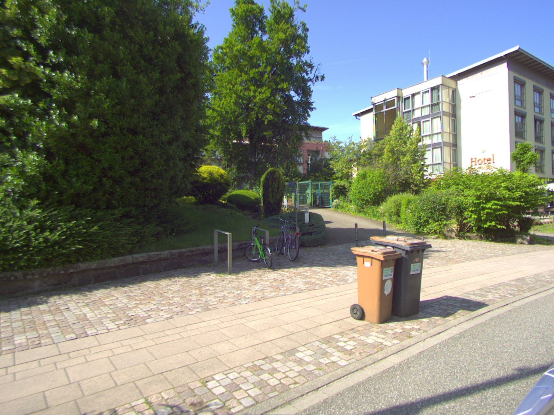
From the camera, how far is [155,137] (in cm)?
786

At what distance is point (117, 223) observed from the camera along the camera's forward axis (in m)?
7.39

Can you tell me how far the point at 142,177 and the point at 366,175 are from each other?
1742cm

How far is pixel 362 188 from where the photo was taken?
898 inches

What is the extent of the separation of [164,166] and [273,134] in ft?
85.4

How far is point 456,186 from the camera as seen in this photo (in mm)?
14998

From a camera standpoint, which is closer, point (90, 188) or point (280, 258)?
point (90, 188)

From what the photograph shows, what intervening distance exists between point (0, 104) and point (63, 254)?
2822 mm

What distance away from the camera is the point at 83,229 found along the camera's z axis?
665 cm

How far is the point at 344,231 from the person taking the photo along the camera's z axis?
53.8 ft

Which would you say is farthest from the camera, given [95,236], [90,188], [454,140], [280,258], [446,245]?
[454,140]

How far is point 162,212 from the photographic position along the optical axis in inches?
380

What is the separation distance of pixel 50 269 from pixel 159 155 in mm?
3584

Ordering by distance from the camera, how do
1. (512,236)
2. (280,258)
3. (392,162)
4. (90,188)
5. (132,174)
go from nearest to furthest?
(90,188) < (132,174) < (280,258) < (512,236) < (392,162)

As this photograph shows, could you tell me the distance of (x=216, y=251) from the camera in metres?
8.26

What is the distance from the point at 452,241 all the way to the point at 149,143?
11820 millimetres

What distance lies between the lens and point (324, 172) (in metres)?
34.2

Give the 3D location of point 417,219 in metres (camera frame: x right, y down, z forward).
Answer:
(6.44, 0.52, 15.73)

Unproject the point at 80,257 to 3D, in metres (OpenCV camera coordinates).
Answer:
(-3.64, 0.89, 6.41)

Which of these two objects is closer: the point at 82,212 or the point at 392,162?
the point at 82,212

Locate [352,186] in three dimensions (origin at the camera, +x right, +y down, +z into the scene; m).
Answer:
(5.30, -1.43, 23.93)

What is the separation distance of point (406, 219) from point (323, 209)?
1002 centimetres

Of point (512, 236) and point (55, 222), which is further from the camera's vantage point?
point (512, 236)
